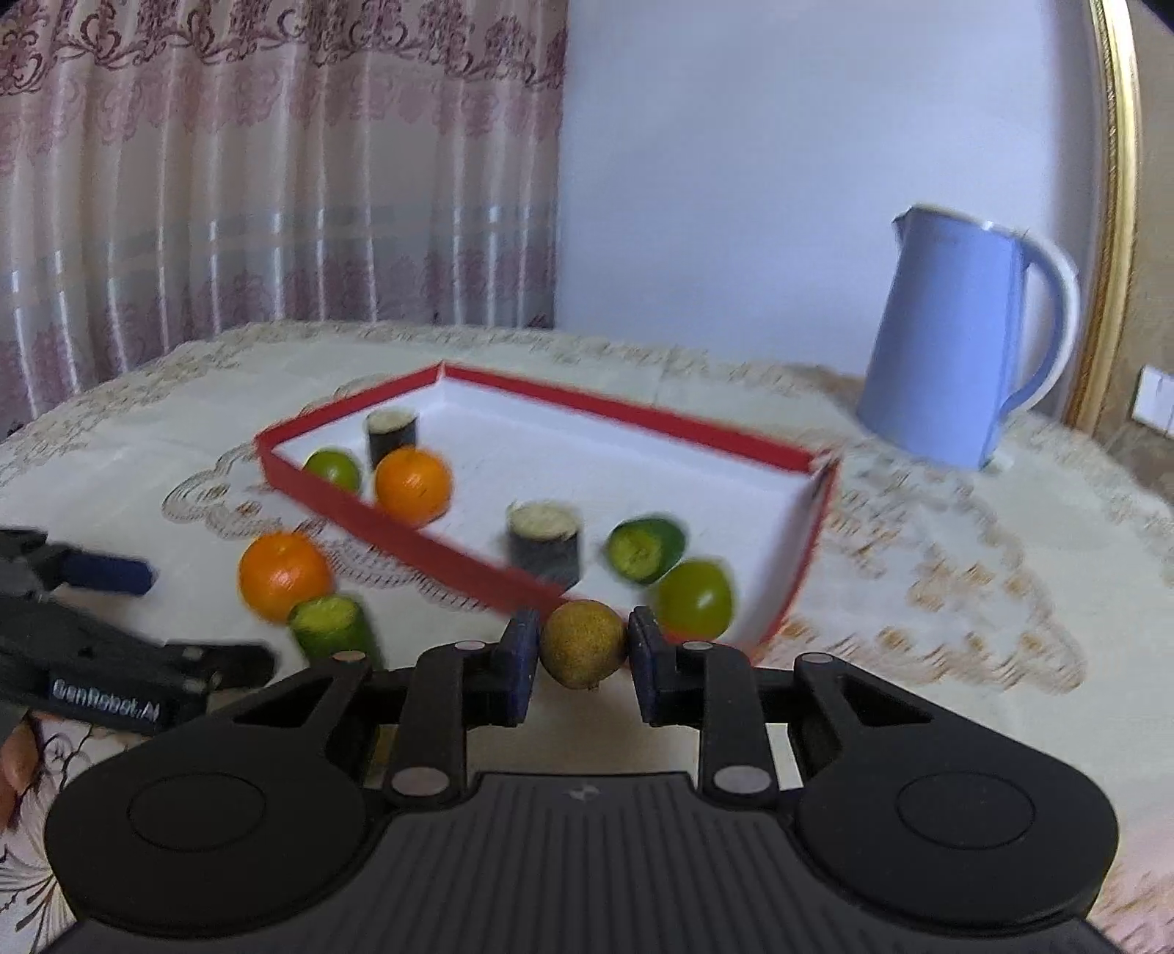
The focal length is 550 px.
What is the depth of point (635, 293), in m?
1.23
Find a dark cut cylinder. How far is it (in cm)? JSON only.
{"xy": [544, 531], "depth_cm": 23.9}
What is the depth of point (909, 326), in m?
0.41
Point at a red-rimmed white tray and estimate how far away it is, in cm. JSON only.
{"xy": [752, 498], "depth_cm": 33.2}
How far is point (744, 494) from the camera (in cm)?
33.6
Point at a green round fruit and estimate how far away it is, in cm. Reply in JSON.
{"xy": [695, 594], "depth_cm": 21.2}
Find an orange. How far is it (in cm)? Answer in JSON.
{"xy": [283, 571], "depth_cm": 20.6}
